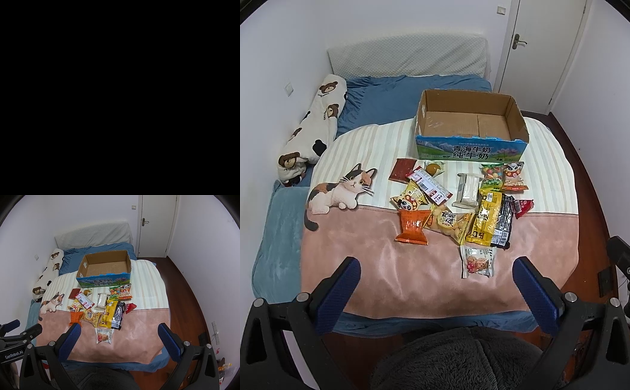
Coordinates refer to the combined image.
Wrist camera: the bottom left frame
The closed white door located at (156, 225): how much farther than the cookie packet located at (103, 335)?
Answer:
88.0 cm
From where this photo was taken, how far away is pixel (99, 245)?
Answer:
160.3 cm
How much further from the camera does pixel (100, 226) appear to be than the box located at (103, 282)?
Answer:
76.6 cm
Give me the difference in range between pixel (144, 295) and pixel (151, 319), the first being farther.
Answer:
7.3 cm
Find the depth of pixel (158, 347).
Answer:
40.9 cm
